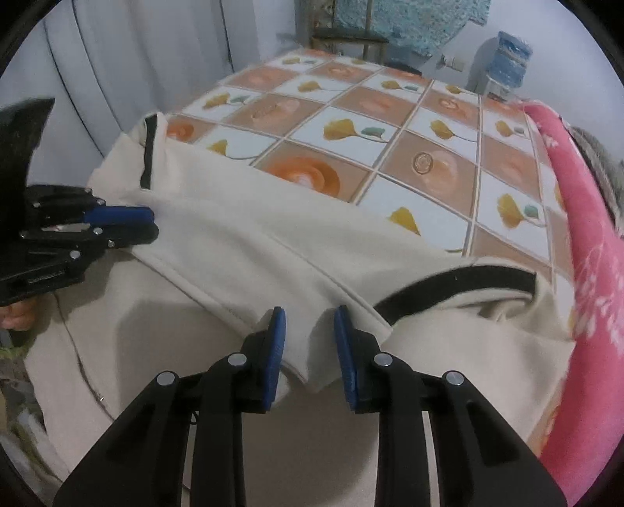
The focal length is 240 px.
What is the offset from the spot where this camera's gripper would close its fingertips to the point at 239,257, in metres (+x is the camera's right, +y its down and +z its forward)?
(-0.041, -0.037, 0.004)

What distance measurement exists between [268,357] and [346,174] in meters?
0.166

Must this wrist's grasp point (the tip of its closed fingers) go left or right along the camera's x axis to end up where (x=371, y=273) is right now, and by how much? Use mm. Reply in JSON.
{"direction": "right", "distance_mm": 33}

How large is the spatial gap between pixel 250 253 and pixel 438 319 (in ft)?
0.365

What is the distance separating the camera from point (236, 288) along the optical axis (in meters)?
0.130

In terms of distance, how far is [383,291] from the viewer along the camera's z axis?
11.5 centimetres

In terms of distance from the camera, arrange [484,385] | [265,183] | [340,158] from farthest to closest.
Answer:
[340,158]
[265,183]
[484,385]

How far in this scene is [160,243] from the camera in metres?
0.145

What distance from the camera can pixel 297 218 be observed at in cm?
14.6

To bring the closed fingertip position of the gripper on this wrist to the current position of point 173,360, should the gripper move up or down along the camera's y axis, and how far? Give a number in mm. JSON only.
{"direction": "down", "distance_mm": 25}

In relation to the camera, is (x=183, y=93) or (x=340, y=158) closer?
(x=340, y=158)

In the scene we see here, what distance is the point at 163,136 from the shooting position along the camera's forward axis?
7.21 inches

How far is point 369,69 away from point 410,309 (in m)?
0.457

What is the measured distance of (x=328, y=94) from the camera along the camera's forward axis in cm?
27.9

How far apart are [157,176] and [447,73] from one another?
1931 mm

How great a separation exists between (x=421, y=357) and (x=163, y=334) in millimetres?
148

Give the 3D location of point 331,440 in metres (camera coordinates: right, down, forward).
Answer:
(0.012, 0.098, 0.101)

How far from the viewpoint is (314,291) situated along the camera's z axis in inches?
4.77

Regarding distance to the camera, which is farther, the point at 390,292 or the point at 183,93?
the point at 183,93

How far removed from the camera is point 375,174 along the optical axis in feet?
0.649

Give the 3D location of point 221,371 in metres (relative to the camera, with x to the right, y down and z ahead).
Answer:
(-0.029, 0.038, 0.070)

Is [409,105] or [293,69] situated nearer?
[409,105]

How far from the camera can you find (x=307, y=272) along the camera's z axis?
124mm

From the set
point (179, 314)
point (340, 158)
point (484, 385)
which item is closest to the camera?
point (484, 385)

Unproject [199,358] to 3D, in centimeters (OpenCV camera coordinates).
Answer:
(-6.2, 5.7, 11.8)

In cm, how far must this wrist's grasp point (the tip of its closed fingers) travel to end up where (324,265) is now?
3.4

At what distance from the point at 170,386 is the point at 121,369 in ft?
0.353
